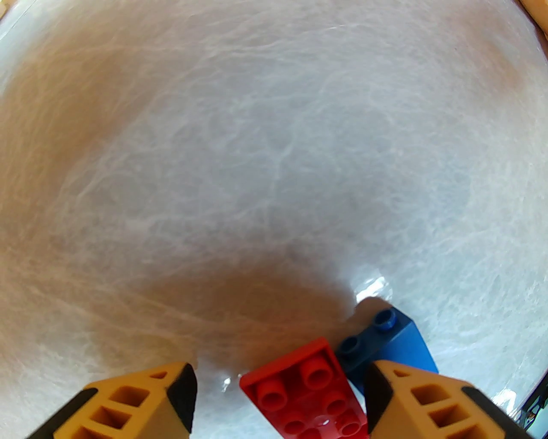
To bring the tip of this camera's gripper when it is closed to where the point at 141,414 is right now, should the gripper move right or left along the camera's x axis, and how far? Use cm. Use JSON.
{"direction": "left", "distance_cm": 2.8}

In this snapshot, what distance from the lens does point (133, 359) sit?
9.4cm

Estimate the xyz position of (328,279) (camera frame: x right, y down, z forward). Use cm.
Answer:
(2.0, 1.8, 10.1)

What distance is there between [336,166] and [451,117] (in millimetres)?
64

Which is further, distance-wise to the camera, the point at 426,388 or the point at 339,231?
the point at 339,231

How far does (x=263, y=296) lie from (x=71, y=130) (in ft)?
0.32

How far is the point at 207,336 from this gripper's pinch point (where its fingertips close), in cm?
2.0

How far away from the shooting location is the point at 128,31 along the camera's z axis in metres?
0.08

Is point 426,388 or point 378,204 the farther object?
point 378,204

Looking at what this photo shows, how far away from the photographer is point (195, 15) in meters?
0.08

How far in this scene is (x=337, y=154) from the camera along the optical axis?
0.316 ft

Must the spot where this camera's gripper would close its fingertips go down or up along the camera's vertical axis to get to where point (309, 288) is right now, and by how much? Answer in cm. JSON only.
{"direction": "up", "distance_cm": 2.5}

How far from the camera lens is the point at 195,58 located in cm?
8.6

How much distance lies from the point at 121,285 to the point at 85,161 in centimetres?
4.7

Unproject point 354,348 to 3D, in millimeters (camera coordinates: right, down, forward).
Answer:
(30, 43, 96)

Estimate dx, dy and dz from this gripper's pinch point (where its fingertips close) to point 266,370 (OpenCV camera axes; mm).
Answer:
(3, 3, -1)

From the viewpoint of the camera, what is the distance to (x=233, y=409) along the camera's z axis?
0.334 feet

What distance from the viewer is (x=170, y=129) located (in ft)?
0.29

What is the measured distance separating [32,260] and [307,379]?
0.382 ft

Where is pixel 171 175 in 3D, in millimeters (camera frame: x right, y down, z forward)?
(-34, -18, 90)

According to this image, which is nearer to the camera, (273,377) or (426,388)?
(426,388)

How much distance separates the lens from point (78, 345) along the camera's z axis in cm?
9.0

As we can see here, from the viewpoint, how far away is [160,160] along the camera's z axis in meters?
0.09

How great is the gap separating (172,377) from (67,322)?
0.06 metres

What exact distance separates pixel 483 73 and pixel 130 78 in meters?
0.17
